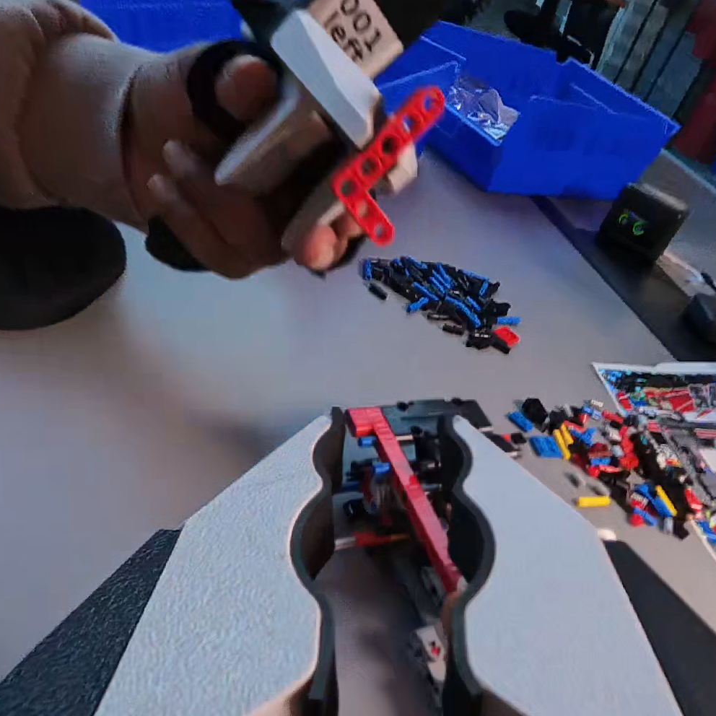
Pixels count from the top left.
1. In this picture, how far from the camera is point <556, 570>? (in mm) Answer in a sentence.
The distance from the camera to point <556, 570> is 81 mm.
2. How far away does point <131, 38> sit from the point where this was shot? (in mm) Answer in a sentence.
Seen from the camera, point <131, 38> lies at a depth of 529 mm.
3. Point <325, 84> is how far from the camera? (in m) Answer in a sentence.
From the viewpoint of this photo, point <325, 84> is 0.192 m away.
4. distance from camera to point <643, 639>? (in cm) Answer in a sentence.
The distance between the lens and point <643, 639> is 6.8 cm.
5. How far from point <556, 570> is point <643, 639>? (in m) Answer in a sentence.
As the crow flies, point <643, 639> to point <556, 570> is 0.015 m.
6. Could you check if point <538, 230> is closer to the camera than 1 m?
Yes.
